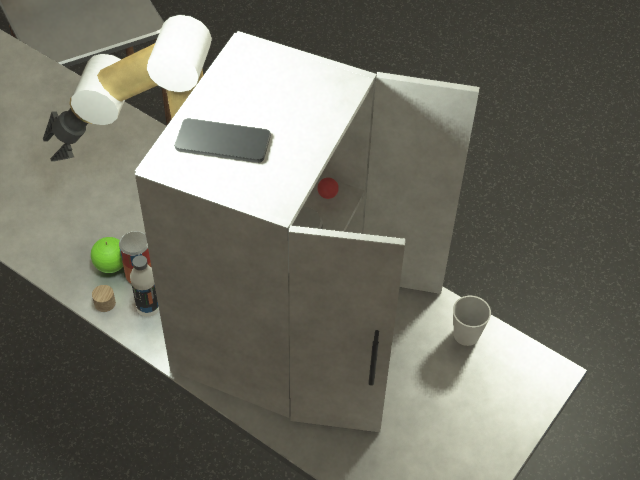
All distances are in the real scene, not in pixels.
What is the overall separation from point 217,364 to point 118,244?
411 mm

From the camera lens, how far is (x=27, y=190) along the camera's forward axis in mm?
2572

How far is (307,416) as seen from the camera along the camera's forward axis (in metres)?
2.177

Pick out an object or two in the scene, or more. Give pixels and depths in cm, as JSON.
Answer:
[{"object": "ball", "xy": [328, 188], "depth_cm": 212.1}, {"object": "cup", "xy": [470, 319], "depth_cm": 234.3}]

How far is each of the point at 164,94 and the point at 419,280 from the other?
5.073ft

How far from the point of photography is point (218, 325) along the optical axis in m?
2.042

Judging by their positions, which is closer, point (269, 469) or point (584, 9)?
point (269, 469)

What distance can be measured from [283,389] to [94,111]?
0.689 meters

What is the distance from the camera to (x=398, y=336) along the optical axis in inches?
91.99

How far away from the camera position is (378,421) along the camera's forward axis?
215.5cm

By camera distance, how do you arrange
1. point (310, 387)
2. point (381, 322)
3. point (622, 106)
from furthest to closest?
point (622, 106), point (310, 387), point (381, 322)

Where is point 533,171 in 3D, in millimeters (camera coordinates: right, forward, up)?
(729, 3664, 234)

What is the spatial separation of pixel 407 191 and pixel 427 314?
346 millimetres

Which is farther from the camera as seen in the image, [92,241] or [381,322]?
[92,241]

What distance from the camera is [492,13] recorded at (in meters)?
4.164

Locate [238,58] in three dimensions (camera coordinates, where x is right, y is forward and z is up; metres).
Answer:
(-0.148, 1.953, 0.330)

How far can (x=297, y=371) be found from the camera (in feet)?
6.704

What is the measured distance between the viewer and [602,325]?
3281 millimetres
